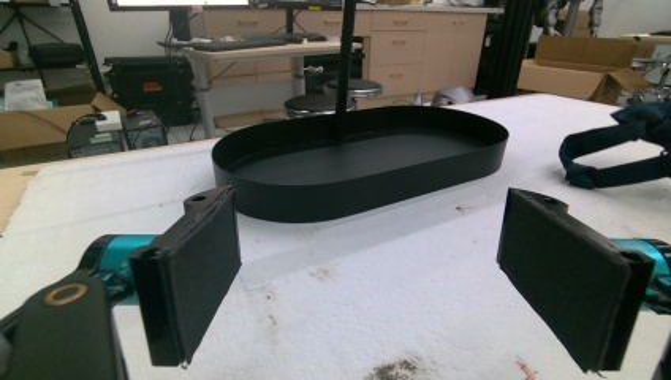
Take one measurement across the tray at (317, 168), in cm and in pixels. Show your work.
True span ~ 25.8 cm
Edges: (217, 181), (504, 144)
Span in pixels = sqrt((504 - 217)**2 + (181 - 144)**2) = 289 px
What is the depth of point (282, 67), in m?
2.27
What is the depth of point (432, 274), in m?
0.20
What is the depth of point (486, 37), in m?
2.69
